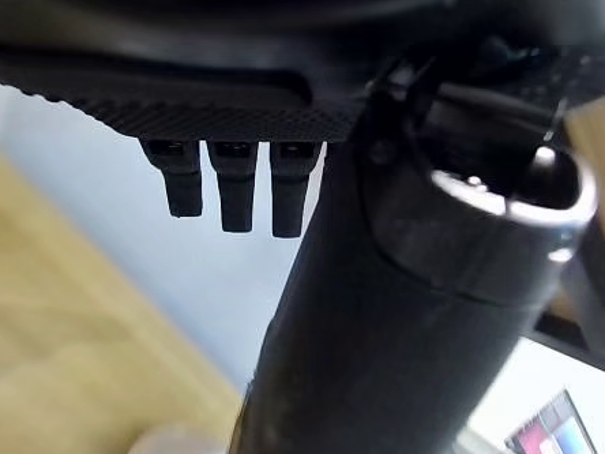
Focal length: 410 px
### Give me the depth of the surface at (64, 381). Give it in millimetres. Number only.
268

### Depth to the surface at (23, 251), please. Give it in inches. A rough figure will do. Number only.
11

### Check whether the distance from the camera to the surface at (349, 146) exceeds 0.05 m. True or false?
True.

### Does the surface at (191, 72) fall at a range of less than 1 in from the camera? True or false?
False.

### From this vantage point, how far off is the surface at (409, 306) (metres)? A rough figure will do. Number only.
0.07

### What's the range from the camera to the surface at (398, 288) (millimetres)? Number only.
66

